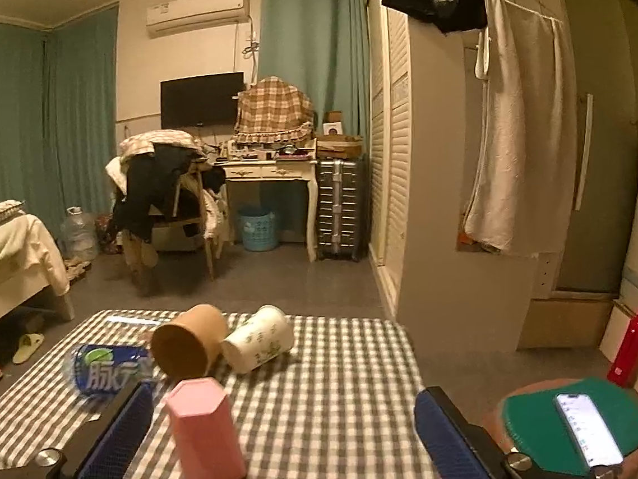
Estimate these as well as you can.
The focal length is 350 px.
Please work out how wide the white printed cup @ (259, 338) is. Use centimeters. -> 6.3 cm
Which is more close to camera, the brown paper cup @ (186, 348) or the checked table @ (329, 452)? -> The checked table
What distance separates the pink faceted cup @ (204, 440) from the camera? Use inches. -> 10.3 in
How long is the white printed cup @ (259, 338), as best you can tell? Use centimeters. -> 10.1 cm
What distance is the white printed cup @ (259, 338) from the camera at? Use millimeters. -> 445 mm
